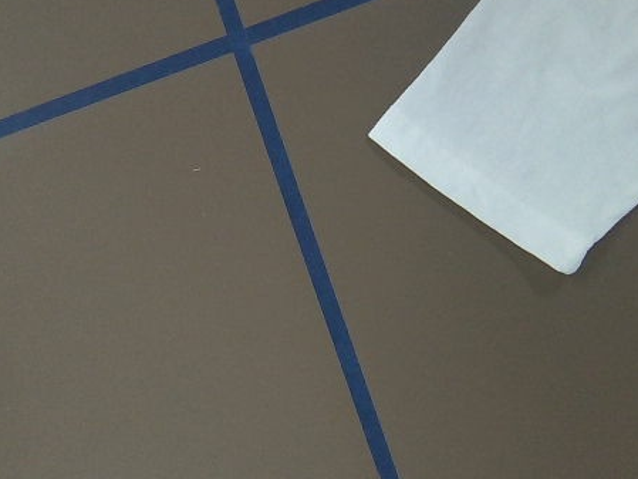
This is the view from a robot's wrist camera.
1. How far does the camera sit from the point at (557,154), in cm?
approx. 36.7 centimeters
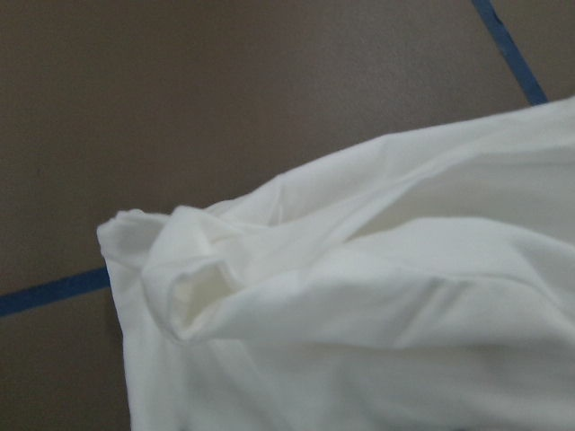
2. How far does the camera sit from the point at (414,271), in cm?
approx. 18.4 centimeters
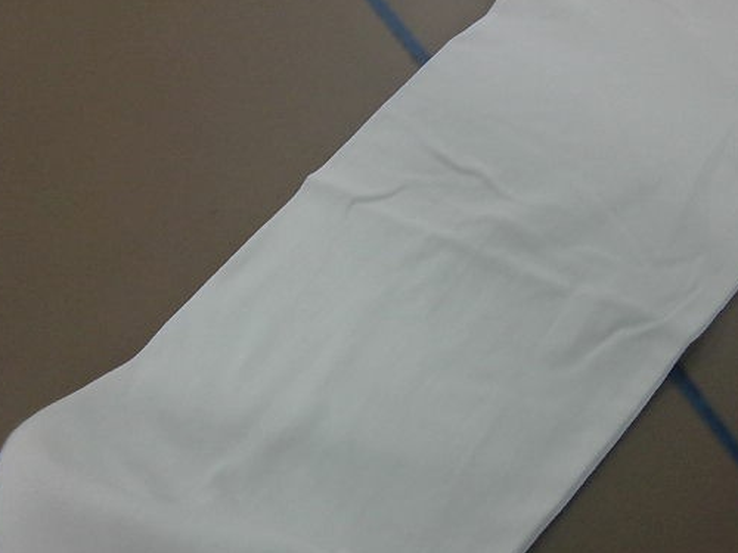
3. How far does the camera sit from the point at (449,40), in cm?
approx. 41.0 centimeters
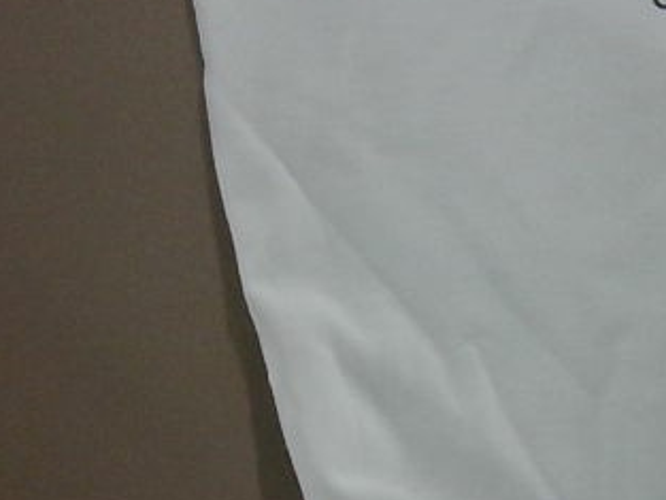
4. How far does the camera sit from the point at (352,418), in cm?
approx. 20.4 centimeters
